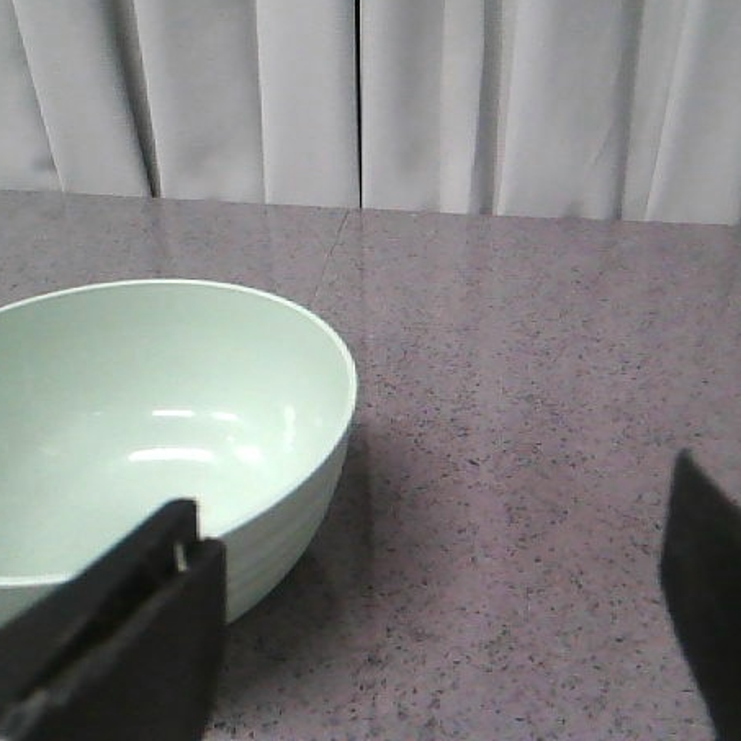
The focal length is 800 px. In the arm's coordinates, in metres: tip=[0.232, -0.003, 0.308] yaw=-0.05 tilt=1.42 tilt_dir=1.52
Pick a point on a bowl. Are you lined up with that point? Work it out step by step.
Bowl: at (72, 409)
Where the gripper would land if it went straight down: below the image
Error right in the image ~ -0.180 m
Error up in the image ~ 0.246 m
Image right, in the arm's axes = (cos(yaw), sin(yaw)) = (cos(-0.05), sin(-0.05)) = (0.999, -0.050)
Image up, in the arm's axes = (-sin(yaw), cos(yaw)) = (0.050, 0.999)
Move = error right * image right + error up * image up = -0.180 * (0.999, -0.050) + 0.246 * (0.050, 0.999) = (-0.168, 0.255) m
New position = tip + move = (0.232, -0.003) + (-0.168, 0.255) = (0.064, 0.252) m
Distance to move = sqrt((-0.168)**2 + 0.255**2) = 0.305 m
Lined up (within 0.02 m)? 0.305 >= 0.02, so no
